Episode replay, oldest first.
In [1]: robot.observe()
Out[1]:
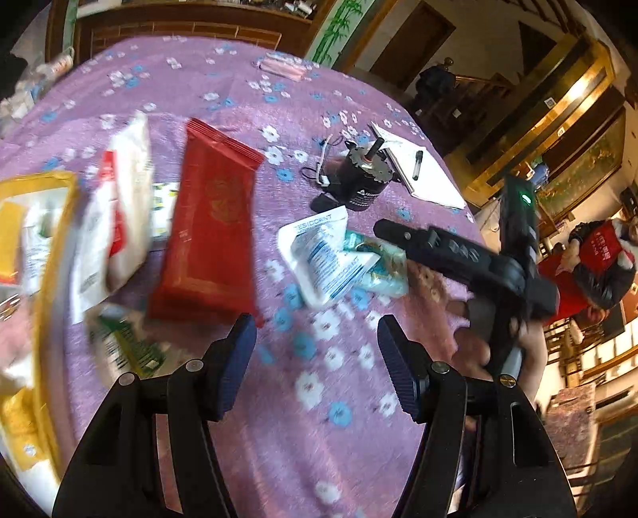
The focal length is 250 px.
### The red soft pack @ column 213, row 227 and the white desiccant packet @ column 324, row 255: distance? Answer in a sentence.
They're about 3.3 inches apart.

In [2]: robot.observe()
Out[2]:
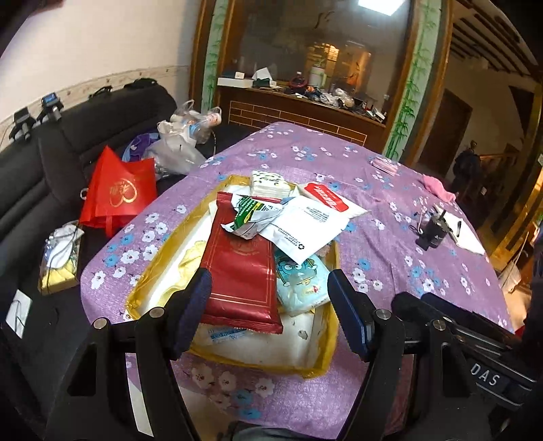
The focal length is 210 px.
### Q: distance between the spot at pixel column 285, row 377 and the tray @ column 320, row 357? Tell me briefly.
Roughly 1.7 inches.

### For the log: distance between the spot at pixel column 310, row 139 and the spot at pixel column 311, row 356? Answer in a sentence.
I get 26.5 inches.

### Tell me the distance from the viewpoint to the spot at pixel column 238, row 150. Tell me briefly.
About 19.3 inches.

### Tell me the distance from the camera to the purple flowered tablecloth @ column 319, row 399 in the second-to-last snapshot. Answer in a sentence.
I'd say 6.2 inches.

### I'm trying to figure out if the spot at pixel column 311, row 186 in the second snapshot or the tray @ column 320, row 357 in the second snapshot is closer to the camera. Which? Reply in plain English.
Looks like the tray @ column 320, row 357 in the second snapshot.

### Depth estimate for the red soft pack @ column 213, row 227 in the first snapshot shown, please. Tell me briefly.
5.9 inches or so.

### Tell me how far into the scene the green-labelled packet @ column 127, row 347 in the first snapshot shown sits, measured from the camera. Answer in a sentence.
I'd estimate 4.2 inches.

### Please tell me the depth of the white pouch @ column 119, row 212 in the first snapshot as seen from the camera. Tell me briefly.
Around 4.2 inches.

